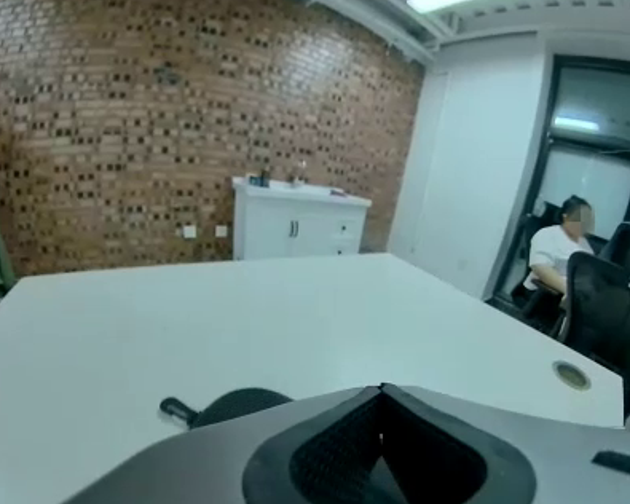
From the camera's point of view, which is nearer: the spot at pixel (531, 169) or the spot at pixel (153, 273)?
the spot at pixel (153, 273)
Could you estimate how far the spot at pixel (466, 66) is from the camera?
roughly 1.89 metres
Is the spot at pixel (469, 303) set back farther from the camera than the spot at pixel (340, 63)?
no
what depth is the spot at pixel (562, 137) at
roughly 1.40 metres
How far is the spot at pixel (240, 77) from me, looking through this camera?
roughly 1.72 metres
